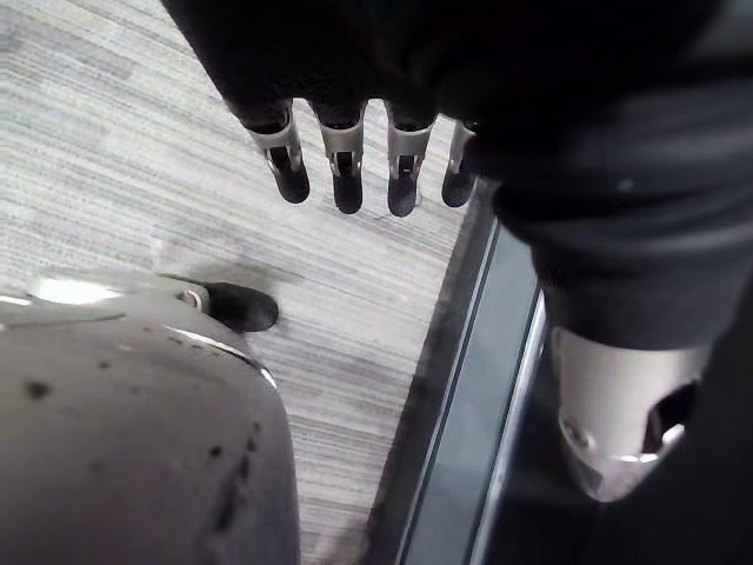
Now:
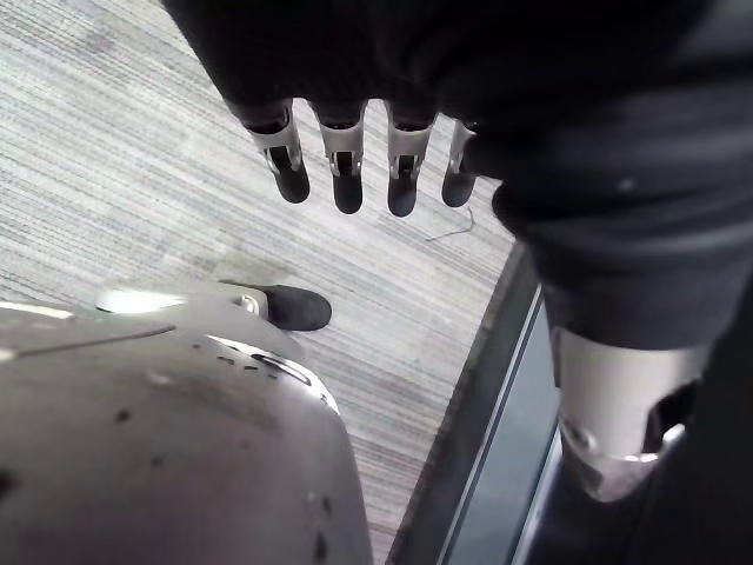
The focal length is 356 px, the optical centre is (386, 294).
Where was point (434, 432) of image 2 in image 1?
[400, 409]
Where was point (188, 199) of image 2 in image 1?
[117, 196]
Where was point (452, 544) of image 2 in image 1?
[417, 514]
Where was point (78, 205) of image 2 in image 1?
[0, 214]
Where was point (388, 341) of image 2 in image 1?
[345, 324]
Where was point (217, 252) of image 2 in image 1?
[154, 249]
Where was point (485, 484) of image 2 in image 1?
[445, 452]
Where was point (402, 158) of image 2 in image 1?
on the gripper
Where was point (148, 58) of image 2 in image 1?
[60, 53]
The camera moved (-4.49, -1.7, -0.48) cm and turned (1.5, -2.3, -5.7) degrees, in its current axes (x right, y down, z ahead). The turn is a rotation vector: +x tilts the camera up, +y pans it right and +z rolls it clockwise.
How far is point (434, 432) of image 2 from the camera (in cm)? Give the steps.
Match in image 1: (400, 409)
Lens distortion: small
With the camera's turn undone = (400, 409) rotated by (-1.5, 2.3, 5.7) degrees = (402, 421)
Shift in x = 402 - 434 = -32 px
Pixels from centre = 402 - 386 = 16 px
Depth = (focal length * move right - pixels from centre * move ahead) / shift = (356 * (-4.49) - 16 * (-0.48)) / (-32) = (-1598.44 - (-7.68)) / (-32) = -1590.76 / (-32) = 49.7 cm
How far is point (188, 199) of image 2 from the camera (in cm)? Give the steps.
Match in image 1: (117, 196)
Lens distortion: small
With the camera's turn undone = (117, 196) rotated by (-1.5, 2.3, 5.7) degrees = (151, 184)
Shift in x = 151 - 188 = -37 px
Pixels from centre = 151 - 386 = -235 px
Depth = (focal length * move right - pixels from centre * move ahead) / shift = (356 * (-4.49) - (-235) * (-0.48)) / (-37) = (-1598.44 - 112.8) / (-37) = -1711.24 / (-37) = 46.2 cm
